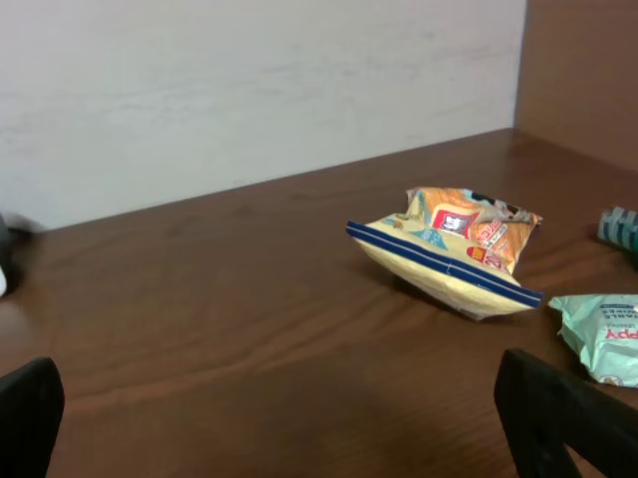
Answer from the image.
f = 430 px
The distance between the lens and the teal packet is twenty-seven centimetres.
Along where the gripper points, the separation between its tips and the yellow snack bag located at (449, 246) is twenty-three centimetres.
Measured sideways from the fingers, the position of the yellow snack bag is fourteen centimetres right.
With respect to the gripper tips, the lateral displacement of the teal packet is twenty-two centimetres right.
